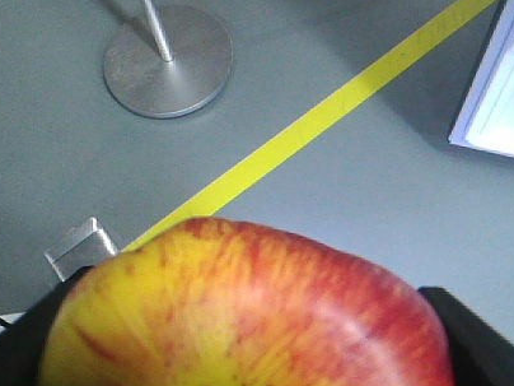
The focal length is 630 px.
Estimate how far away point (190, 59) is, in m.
1.34
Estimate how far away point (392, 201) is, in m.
1.19
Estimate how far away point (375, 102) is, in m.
1.29
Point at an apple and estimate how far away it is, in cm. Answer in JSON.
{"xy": [234, 359], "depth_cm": 8.7}
